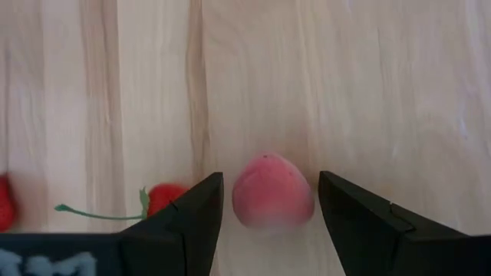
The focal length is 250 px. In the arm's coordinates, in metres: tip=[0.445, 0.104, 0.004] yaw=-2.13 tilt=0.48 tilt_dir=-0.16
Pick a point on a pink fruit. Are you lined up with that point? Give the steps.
Pink fruit: at (273, 191)
Spot straight below the gripper: (270, 181)
Offset right in the image ≈ 0.003 m
Offset up in the image ≈ -0.003 m
Image right, in the arm's axes = (cos(yaw), sin(yaw)) = (cos(-2.13), sin(-2.13)) = (-0.531, -0.848)
Image up, in the arm's axes = (-sin(yaw), cos(yaw)) = (0.848, -0.531)
Move = offset right * image right + offset up * image up = 0.003 * (-0.531, -0.848) + (-0.003) * (0.848, -0.531) = (-0.004, -0.001) m
New position = tip + move = (0.445, 0.104) + (-0.004, -0.001) = (0.441, 0.103) m
Distance to move = sqrt((-0.004)^2 + (-0.001)^2) = 0.004 m
Lined up (within 0.02 m)? 0.004 < 0.02, so yes
